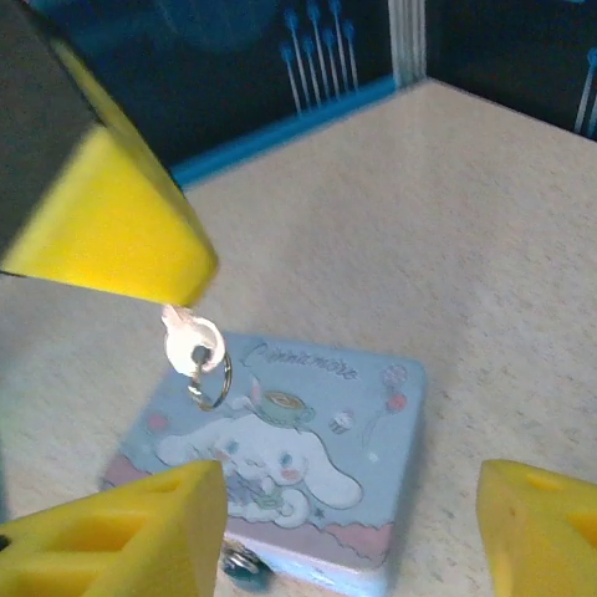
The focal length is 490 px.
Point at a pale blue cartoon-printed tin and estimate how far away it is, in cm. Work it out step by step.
Pixel: (312, 434)
Edges: (244, 544), (289, 341)
Apparent size = sqrt((289 - 244)^2 + (544 - 341)^2) = 208 px
True size ≈ 13.0 cm
Distance = focal length * true size / apparent size = 490 * 13.0 / 208 = 30.6 cm
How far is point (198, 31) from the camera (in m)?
0.635
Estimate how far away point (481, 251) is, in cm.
48.5
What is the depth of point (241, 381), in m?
0.318
